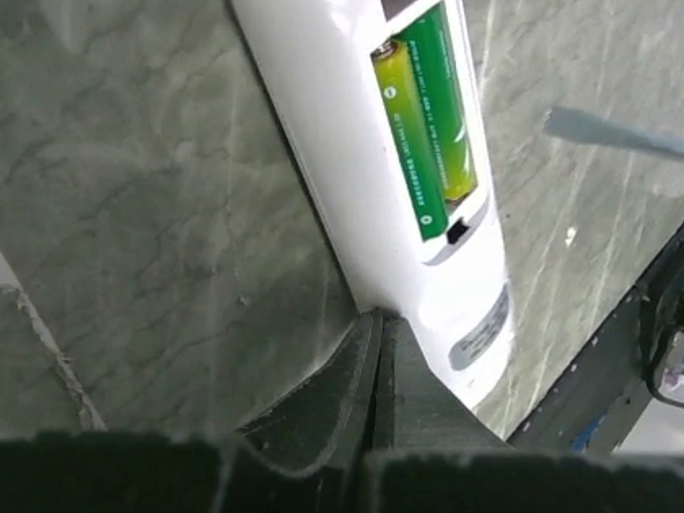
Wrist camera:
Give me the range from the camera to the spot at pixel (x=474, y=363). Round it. 7 in
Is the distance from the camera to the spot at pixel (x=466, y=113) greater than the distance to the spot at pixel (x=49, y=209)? Yes
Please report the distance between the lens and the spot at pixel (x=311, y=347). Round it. 6 in
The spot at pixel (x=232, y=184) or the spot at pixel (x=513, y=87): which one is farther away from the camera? The spot at pixel (x=513, y=87)
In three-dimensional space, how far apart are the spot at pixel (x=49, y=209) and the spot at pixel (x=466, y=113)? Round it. 3 in
